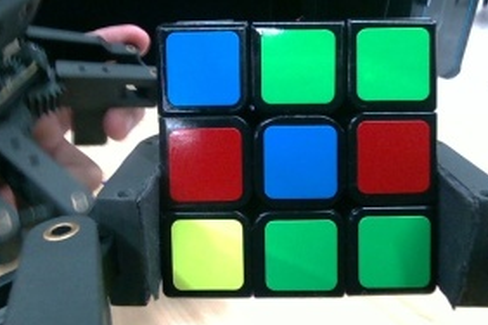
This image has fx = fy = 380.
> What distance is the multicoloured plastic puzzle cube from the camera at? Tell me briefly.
Roughly 0.078 meters from the viewpoint.
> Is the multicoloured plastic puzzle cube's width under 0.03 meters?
No
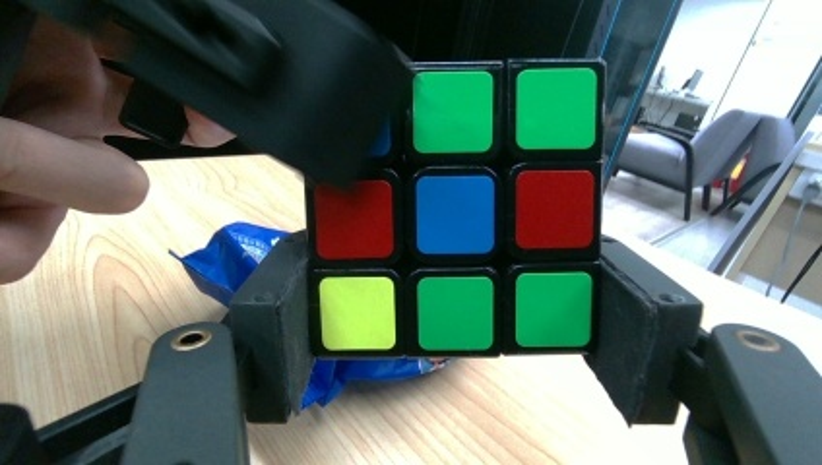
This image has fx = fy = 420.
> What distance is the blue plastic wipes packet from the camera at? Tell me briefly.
Roughly 0.214 meters from the viewpoint.
